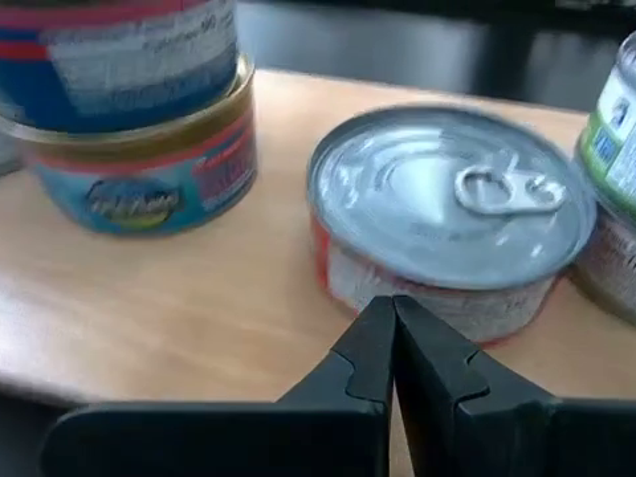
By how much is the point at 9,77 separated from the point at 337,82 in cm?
16.2

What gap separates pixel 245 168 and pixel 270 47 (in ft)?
0.887

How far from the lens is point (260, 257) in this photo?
0.149m

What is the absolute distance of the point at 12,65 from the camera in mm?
106

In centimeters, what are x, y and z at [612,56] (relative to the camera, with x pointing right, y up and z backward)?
(27.3, 16.9, -37.3)

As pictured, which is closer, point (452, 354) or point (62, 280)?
point (452, 354)

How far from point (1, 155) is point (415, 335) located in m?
0.182

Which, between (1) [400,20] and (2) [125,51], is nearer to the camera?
(2) [125,51]

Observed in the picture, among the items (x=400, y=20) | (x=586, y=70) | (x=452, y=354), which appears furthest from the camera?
(x=400, y=20)

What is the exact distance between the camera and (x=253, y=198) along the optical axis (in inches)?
6.73

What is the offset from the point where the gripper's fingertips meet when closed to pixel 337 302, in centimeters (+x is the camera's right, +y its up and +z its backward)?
(-1.4, 0.0, -2.6)

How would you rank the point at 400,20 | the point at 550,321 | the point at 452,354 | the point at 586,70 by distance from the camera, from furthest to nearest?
the point at 400,20 → the point at 586,70 → the point at 550,321 → the point at 452,354

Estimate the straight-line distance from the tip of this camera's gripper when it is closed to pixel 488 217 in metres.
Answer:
0.036

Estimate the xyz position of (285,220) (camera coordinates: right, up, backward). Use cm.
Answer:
(-1.2, 0.7, -16.2)

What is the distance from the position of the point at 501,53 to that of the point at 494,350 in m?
0.350

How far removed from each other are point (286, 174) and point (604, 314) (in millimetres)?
127

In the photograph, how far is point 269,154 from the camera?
19.2cm

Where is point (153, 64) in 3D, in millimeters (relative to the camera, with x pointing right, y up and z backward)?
(-40, 43, -110)

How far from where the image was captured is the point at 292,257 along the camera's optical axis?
0.489 ft

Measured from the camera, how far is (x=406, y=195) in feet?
0.385

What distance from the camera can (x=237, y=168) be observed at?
0.506ft

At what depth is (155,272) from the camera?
0.145 meters

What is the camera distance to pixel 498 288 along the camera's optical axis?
96 millimetres

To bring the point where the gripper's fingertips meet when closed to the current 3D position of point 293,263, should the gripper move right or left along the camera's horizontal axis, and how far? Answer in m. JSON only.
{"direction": "left", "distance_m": 0.028}

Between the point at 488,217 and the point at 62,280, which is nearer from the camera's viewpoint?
the point at 488,217

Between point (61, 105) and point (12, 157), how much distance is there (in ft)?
0.298

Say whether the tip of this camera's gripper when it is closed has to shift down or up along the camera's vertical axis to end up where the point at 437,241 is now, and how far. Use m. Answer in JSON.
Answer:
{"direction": "up", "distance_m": 0.019}
